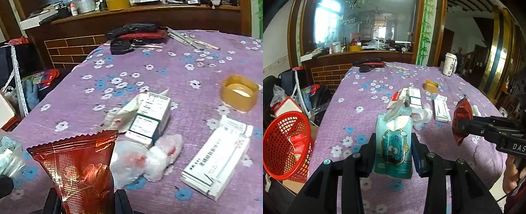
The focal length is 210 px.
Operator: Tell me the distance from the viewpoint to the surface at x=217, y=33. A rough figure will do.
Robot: 68 cm.
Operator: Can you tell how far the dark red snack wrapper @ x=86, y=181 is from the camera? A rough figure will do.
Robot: 12 cm.
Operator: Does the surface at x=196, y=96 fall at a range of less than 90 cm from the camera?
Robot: Yes.
